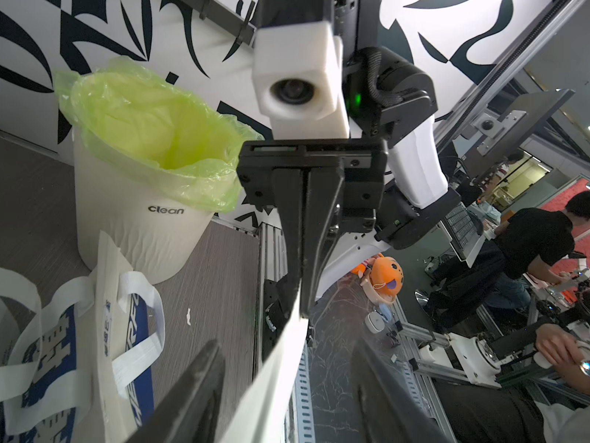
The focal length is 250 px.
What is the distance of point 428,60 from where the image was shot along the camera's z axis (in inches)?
22.43

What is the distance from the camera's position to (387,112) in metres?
0.21

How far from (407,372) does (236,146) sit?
75.4 cm

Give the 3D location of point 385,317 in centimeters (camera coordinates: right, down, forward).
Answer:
(28.9, 28.6, 82.3)

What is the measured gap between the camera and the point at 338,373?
62.1 centimetres

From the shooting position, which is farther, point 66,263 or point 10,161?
point 10,161

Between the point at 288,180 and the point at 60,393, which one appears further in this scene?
the point at 60,393

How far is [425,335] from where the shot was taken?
885 millimetres

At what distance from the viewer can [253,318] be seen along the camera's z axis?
0.59m

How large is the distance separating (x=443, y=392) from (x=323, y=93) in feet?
3.15

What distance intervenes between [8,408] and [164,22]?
59.2 centimetres

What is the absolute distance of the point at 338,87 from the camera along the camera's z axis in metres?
0.12

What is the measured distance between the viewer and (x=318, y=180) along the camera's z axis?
143 millimetres

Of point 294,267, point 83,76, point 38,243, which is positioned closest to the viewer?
point 294,267

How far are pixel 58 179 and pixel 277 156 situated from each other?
0.65 meters

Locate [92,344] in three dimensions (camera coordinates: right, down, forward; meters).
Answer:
(-0.185, 0.105, 0.218)

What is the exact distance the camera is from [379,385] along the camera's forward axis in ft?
0.24
